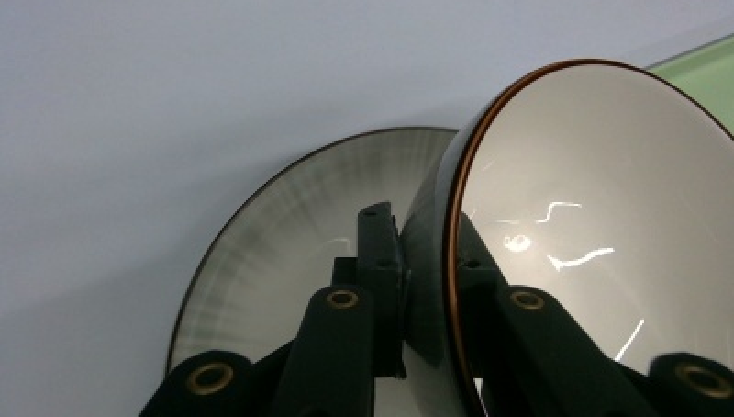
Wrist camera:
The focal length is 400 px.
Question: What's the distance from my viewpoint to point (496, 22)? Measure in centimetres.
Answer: 22.9 cm

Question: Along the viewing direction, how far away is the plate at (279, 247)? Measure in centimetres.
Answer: 15.5 cm

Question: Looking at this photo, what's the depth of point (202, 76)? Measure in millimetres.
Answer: 186 mm

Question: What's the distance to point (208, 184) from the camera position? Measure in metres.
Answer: 0.170 m

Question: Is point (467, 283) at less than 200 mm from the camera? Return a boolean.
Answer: True

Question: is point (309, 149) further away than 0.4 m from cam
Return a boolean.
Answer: False

